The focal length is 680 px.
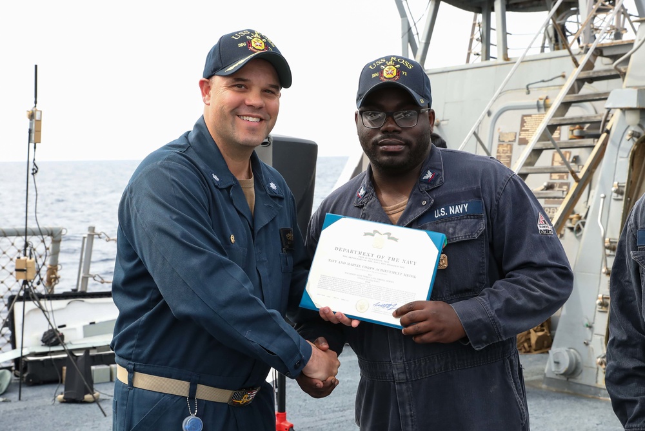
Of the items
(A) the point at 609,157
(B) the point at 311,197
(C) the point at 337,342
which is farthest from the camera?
(A) the point at 609,157

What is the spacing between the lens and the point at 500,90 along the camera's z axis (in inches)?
294

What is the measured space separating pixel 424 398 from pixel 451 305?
38 cm

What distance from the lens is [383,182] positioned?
2926 mm

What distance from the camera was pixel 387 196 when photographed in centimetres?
293

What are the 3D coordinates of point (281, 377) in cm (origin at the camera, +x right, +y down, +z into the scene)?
(-28, 112, 471)

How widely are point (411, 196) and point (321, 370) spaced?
792 millimetres

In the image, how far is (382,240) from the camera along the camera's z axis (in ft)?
9.05

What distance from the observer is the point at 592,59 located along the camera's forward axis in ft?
26.8

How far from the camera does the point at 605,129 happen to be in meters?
7.34

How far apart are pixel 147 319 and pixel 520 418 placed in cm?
146

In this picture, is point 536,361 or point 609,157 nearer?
point 609,157

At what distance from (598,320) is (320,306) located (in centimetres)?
444

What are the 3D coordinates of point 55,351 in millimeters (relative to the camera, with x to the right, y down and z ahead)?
(-2981, 1521, 7621)

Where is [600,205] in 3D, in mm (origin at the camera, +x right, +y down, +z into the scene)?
(2621, -97, 6422)

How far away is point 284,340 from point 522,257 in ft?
3.13

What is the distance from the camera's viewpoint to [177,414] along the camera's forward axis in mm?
2443

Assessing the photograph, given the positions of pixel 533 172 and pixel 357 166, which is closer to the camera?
pixel 533 172

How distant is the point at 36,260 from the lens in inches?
281

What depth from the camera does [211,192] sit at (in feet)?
8.52

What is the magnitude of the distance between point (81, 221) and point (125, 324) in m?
59.3

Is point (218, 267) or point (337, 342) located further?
point (337, 342)

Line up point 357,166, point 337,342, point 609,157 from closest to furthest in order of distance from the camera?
point 337,342
point 609,157
point 357,166
